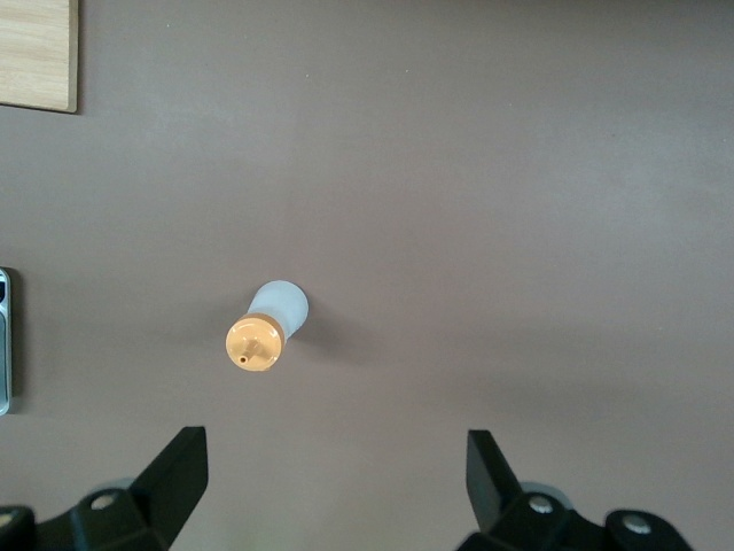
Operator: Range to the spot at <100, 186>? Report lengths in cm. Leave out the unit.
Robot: 55.6
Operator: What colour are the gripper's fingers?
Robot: The gripper's fingers are black.
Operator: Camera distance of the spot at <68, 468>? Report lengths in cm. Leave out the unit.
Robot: 62.2
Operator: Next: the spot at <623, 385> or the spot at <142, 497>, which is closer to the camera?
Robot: spot at <142, 497>
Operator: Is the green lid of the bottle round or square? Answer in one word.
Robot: Orange-yellow.
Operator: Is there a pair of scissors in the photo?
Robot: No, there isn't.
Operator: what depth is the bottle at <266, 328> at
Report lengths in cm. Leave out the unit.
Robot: 41.7
